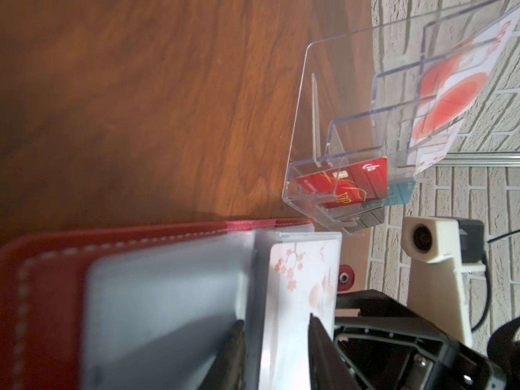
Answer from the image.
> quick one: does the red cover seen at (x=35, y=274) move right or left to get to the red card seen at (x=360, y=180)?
Right.
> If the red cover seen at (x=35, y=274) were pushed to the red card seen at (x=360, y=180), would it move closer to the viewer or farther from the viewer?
Farther.
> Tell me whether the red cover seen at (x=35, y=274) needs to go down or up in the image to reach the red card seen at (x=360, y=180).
Up.
